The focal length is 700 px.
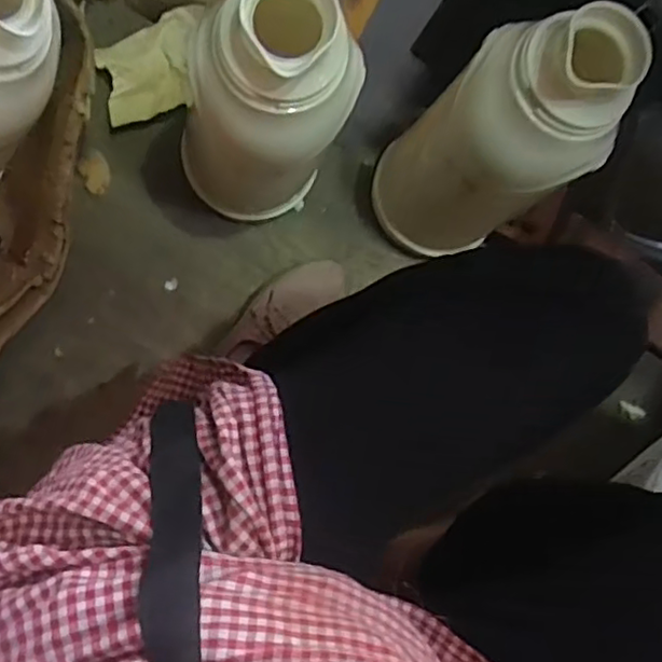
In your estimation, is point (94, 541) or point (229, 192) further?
point (229, 192)

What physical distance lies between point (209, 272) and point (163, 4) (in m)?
0.317

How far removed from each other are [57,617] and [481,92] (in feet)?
1.750

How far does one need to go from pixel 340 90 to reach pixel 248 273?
0.309m

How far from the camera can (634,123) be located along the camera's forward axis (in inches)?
40.36

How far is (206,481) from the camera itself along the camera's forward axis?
41.0cm

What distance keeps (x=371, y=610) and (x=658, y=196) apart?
2.983 ft

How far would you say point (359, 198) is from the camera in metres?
0.890

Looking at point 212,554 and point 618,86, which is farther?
point 618,86

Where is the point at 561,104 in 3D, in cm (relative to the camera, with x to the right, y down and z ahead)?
(18.4, -18.1, 58.2)

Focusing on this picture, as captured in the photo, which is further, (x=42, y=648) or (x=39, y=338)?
(x=39, y=338)

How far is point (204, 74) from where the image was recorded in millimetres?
570

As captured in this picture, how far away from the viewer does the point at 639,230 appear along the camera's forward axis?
1.107 meters

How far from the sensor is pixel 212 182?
0.805 metres

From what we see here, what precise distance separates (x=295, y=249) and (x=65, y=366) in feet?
1.021

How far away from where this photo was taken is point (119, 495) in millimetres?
396

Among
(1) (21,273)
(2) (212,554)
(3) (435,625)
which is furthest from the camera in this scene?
(1) (21,273)

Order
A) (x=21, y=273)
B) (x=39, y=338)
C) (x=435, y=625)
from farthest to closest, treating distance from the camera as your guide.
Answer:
(x=39, y=338) > (x=21, y=273) > (x=435, y=625)

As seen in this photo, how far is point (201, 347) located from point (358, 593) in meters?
0.487

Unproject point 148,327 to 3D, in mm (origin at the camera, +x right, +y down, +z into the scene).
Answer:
(-220, -4, 823)

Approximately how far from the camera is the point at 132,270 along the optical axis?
824 millimetres

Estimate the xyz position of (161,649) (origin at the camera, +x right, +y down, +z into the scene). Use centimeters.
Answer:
(-8.1, 15.2, 31.9)

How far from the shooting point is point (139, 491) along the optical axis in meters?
0.400
